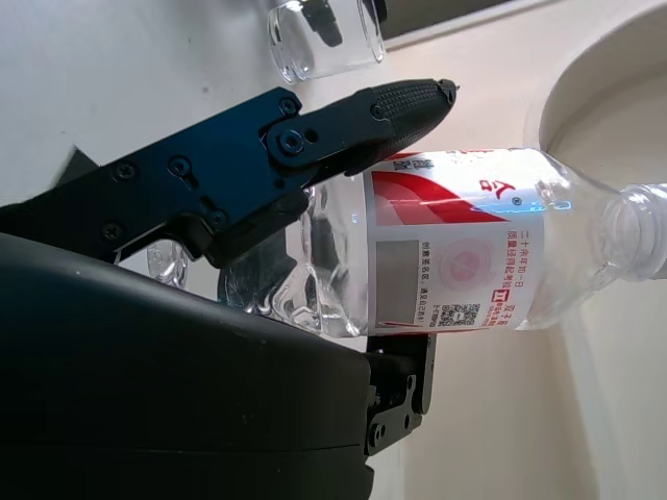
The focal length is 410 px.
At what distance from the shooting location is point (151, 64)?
221mm

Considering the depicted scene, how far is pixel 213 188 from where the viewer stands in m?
0.080

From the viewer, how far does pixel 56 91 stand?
0.169 metres

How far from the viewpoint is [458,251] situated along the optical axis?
0.334 feet

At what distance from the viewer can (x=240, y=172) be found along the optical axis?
8.2 cm

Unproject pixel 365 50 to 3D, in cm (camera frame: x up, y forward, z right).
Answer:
(17.0, 34.5, 2.0)

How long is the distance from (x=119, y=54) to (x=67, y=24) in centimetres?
2.6

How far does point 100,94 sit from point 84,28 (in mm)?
29

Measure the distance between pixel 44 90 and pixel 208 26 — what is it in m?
0.141

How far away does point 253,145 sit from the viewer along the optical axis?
0.085 m

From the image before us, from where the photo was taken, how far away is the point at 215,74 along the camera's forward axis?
0.900 ft

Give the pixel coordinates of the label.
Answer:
(459, 197)

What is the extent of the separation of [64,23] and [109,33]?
24 millimetres

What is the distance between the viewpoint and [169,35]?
0.772ft

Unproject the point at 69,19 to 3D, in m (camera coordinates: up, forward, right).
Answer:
(0.101, 0.177, -0.119)

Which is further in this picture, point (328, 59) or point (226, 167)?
point (328, 59)
